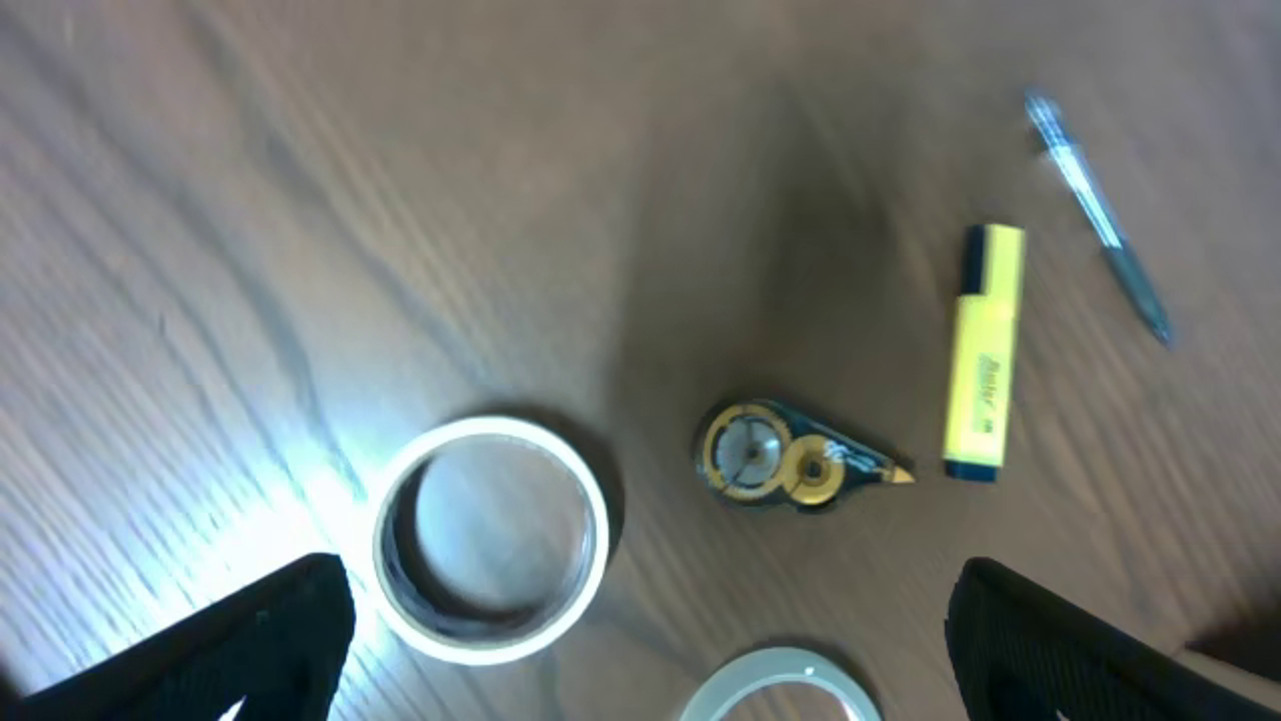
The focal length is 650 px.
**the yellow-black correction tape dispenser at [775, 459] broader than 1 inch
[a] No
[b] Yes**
b

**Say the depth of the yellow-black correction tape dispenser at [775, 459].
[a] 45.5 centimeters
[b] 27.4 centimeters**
b

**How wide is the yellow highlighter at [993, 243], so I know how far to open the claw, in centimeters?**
2.6 centimeters

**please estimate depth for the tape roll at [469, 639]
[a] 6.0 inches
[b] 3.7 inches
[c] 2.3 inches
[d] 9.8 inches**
d

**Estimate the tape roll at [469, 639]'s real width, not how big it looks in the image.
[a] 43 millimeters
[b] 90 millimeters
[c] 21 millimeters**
b

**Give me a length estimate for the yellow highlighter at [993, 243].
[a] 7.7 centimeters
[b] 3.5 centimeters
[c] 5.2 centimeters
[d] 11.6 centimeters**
d

